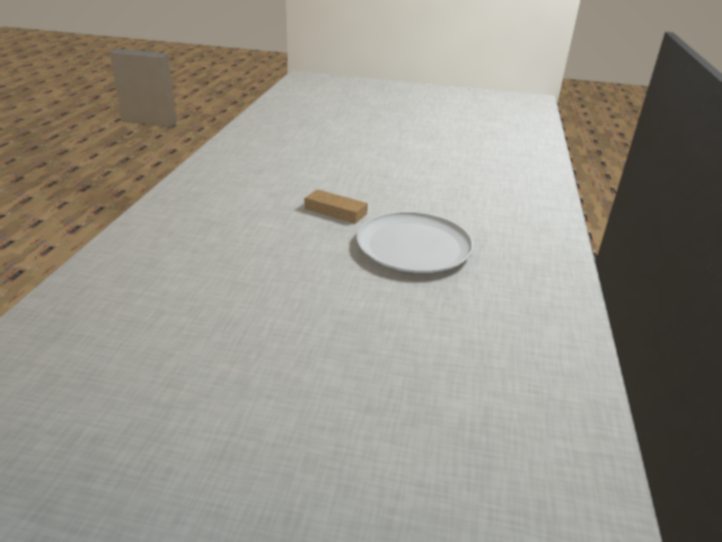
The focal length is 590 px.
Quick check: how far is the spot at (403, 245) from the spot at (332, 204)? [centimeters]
14.8 cm
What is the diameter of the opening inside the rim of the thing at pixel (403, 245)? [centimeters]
17.3 cm
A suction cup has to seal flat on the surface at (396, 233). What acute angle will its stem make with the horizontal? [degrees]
90°
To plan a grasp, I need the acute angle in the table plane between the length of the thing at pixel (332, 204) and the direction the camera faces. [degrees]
64°
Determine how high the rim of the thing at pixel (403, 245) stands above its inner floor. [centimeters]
1.2 cm
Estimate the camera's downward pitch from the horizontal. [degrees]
33°
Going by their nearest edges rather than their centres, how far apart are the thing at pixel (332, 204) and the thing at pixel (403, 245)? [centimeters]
2.4 cm
